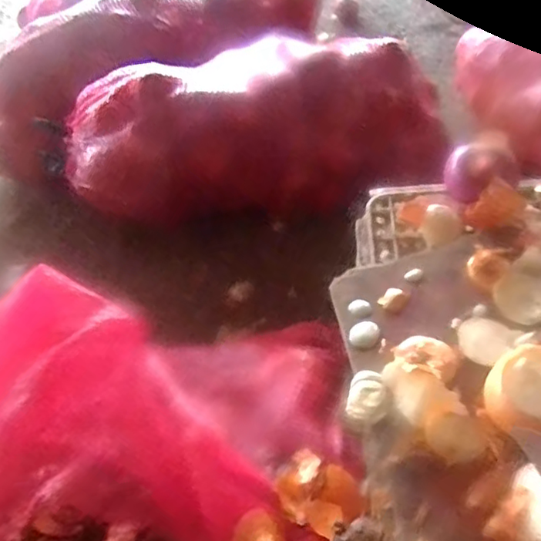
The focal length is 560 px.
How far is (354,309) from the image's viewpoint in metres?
0.56

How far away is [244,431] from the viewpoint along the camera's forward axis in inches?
25.47

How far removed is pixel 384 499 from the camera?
46.0 cm

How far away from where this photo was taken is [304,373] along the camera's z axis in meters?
0.68

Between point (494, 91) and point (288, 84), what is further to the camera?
point (494, 91)

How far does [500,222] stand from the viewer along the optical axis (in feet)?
1.96

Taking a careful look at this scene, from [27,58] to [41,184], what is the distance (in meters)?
0.26

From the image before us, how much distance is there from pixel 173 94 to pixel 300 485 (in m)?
0.63

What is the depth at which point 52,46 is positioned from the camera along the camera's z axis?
3.713 ft

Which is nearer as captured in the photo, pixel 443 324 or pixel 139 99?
pixel 443 324

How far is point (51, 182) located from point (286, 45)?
536 millimetres

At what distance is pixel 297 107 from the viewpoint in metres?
0.95

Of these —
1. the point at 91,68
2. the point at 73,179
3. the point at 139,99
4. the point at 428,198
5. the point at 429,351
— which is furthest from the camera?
the point at 91,68

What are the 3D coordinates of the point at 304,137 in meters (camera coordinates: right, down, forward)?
(0.059, -0.232, 0.981)

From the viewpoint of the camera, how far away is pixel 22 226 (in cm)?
114.5

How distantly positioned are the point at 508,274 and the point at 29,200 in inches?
37.20

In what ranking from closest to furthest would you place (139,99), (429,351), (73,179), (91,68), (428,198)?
(429,351), (428,198), (139,99), (73,179), (91,68)

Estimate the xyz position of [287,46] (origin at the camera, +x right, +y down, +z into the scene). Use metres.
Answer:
(0.029, -0.372, 0.933)

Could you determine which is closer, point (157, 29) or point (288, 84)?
point (288, 84)

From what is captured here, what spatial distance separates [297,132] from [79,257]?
492 mm

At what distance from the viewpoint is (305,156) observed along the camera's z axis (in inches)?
39.14

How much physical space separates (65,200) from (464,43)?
2.800 feet

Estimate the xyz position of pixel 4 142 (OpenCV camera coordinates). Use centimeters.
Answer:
(-58.5, -28.2, 123.4)
